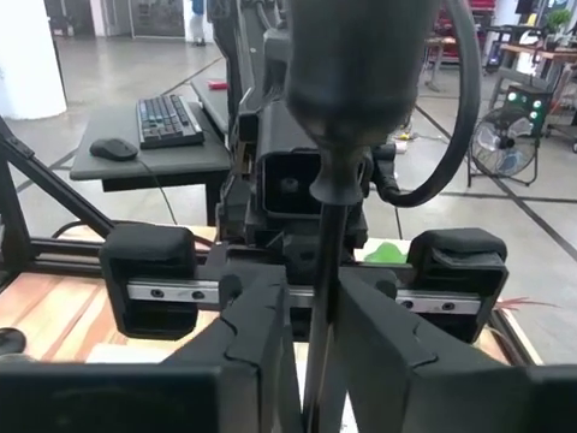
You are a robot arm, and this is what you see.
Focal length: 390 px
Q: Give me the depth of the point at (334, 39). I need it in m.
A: 0.073
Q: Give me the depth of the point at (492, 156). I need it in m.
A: 3.437
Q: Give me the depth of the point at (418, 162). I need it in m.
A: 3.534
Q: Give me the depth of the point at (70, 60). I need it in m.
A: 5.264
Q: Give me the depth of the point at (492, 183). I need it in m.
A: 3.386
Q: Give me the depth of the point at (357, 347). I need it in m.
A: 0.081
